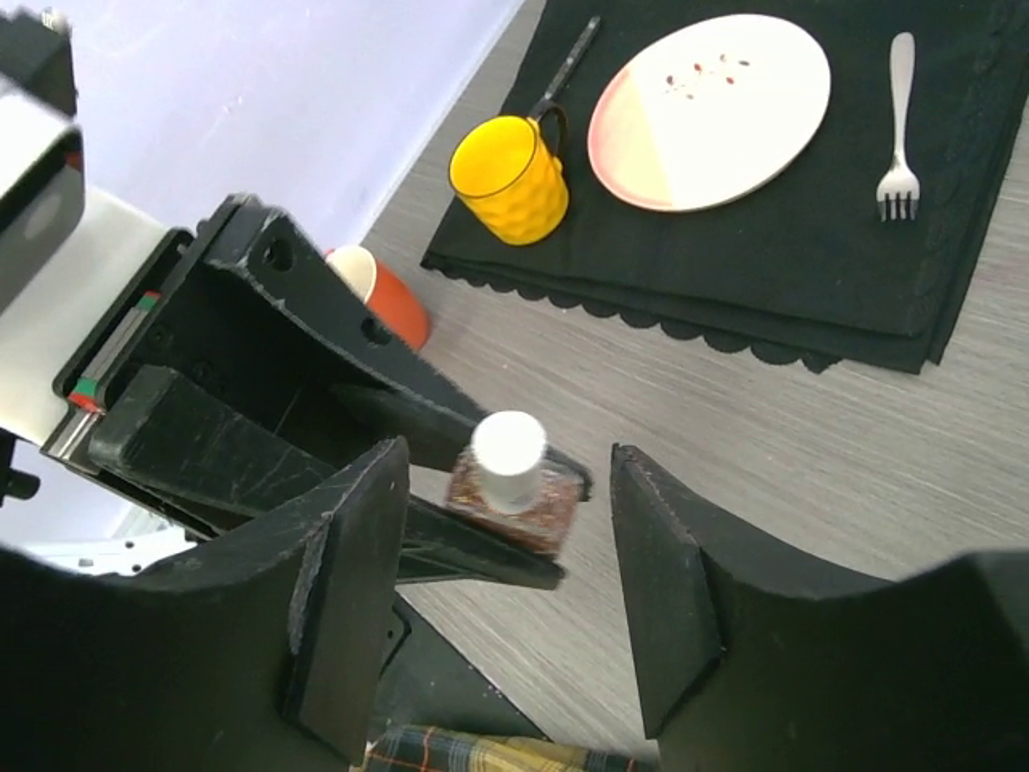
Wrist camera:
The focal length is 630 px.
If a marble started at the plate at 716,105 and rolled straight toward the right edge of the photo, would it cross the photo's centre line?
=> no
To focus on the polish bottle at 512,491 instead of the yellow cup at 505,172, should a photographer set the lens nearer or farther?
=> nearer
